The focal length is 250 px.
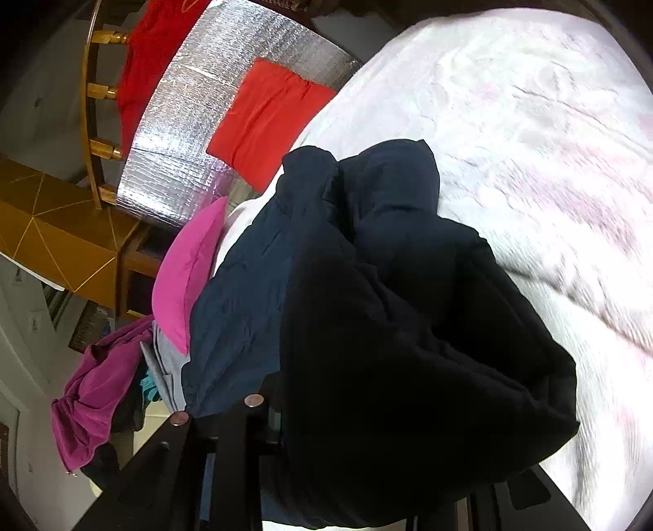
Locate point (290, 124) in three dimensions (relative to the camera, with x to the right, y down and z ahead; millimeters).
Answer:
(-115, -468, 611)

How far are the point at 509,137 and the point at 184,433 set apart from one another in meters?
0.244

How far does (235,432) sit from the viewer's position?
0.064 m

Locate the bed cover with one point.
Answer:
(551, 164)

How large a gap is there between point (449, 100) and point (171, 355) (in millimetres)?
928

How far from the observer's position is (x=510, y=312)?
0.085 meters

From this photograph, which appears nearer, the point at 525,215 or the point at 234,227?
the point at 525,215

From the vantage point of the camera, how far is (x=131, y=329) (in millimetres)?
835

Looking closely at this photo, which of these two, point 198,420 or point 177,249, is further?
point 177,249

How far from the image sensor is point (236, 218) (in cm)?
63.1

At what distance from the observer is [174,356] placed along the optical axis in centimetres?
68.6

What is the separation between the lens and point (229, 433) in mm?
63

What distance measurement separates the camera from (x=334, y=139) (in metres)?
0.375

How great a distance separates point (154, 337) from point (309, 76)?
110.2cm

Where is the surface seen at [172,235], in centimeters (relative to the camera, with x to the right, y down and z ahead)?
(-74.0, -23.6, 99.3)

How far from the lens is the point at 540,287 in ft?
0.293

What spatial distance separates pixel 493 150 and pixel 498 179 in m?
0.031

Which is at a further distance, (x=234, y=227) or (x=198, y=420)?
(x=234, y=227)
